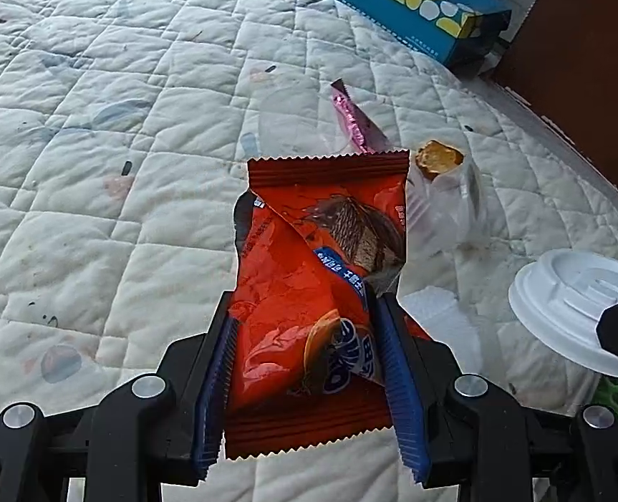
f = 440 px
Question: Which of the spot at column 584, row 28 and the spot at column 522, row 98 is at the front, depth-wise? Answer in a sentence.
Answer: Measured from the camera, the closer of the spot at column 584, row 28 and the spot at column 522, row 98 is the spot at column 584, row 28.

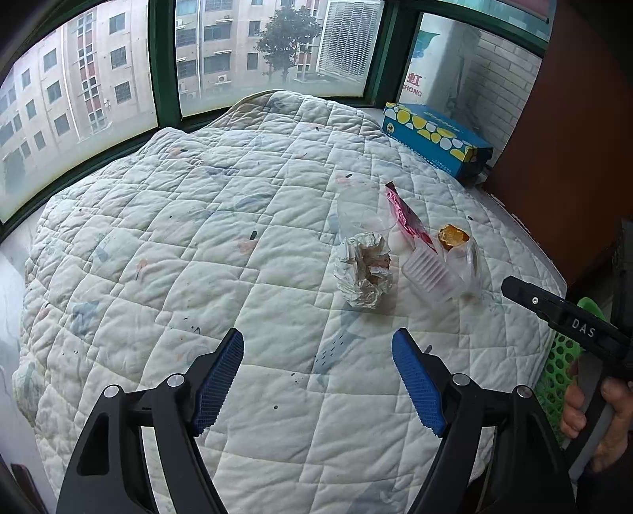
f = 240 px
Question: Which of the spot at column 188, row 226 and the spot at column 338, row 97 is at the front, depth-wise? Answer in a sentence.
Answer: Measured from the camera, the closer of the spot at column 188, row 226 and the spot at column 338, row 97 is the spot at column 188, row 226.

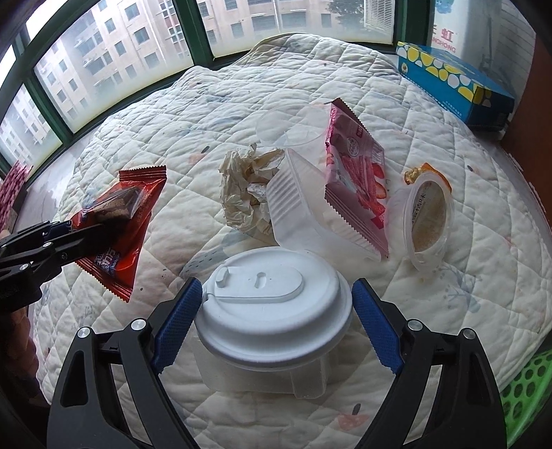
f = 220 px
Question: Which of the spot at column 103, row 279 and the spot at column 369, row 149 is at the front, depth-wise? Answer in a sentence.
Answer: Measured from the camera, the closer of the spot at column 103, row 279 and the spot at column 369, row 149 is the spot at column 103, row 279.

